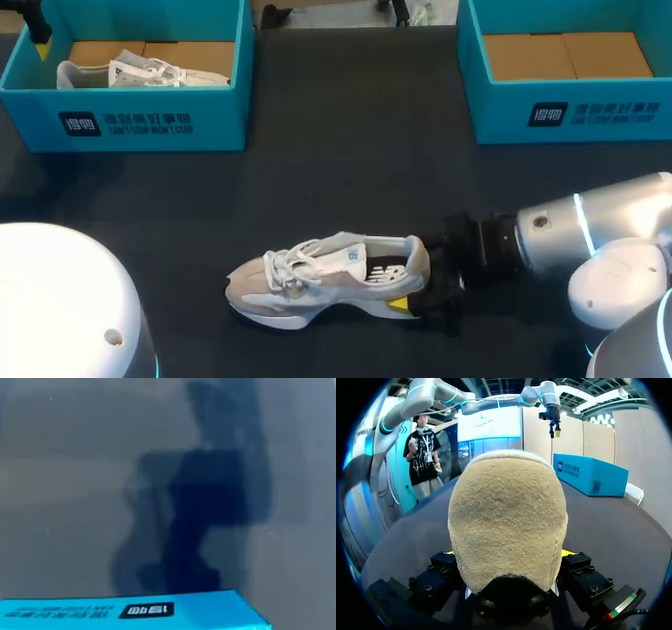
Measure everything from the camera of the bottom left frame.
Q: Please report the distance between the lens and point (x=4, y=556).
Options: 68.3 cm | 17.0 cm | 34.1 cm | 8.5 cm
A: 34.1 cm
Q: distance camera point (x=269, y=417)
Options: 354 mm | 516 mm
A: 354 mm
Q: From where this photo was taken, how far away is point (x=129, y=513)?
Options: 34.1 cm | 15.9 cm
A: 34.1 cm
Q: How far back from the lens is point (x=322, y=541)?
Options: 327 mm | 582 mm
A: 327 mm
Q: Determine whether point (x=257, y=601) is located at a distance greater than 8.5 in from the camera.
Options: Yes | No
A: Yes
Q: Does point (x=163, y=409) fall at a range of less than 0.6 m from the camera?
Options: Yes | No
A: Yes
